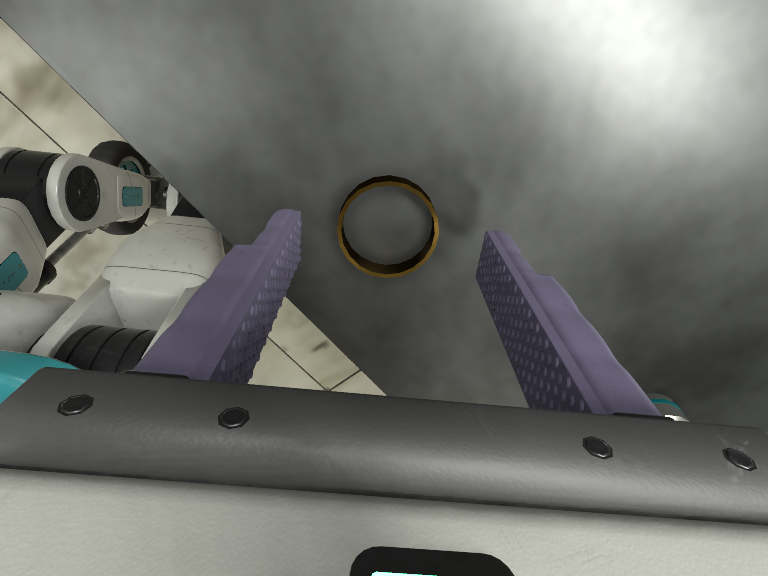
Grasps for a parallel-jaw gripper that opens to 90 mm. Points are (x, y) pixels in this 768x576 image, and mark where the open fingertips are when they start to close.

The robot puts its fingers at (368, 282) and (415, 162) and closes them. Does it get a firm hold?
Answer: Yes

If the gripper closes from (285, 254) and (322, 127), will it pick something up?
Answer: No

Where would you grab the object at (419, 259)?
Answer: [[316, 227], [458, 223]]

